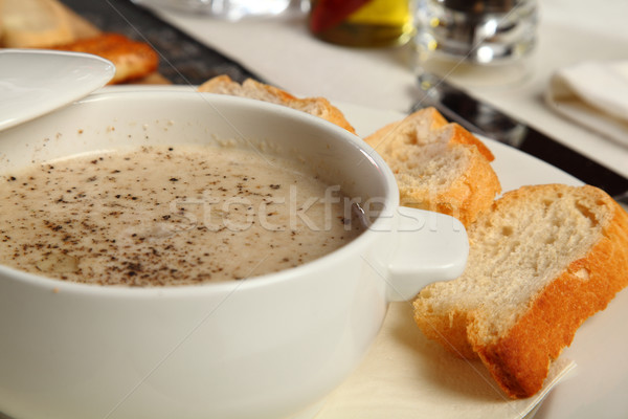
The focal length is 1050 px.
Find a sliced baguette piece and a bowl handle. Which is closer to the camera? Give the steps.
Sliced baguette piece: at (275, 97), depth: about 42.6 cm
Bowl handle: at (425, 251), depth: about 30.1 cm
Depths: 30.1 < 42.6
Answer: bowl handle
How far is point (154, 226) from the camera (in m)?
0.320
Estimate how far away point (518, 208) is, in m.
0.379
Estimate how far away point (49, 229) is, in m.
0.320
